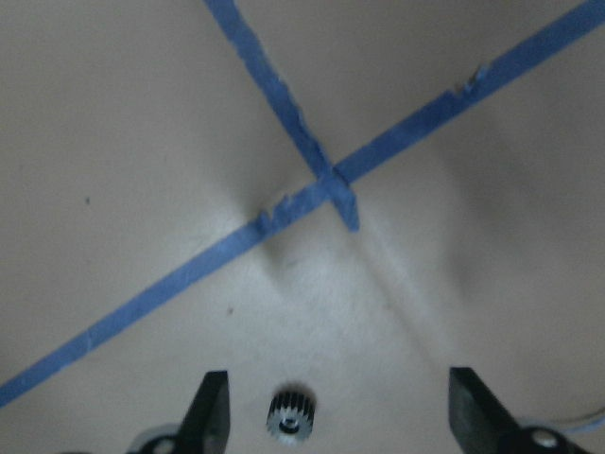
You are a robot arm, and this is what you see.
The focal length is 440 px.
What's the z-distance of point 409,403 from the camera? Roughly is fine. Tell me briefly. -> Looks like 20 cm.
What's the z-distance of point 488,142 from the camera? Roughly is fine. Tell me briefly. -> Looks like 17 cm.
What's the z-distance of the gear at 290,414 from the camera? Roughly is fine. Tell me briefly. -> Looks like 20 cm.
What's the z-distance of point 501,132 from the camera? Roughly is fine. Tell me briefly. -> Looks like 17 cm.
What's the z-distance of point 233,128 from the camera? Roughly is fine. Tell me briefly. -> Looks like 17 cm.
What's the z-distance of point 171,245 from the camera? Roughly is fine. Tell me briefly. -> Looks like 19 cm.
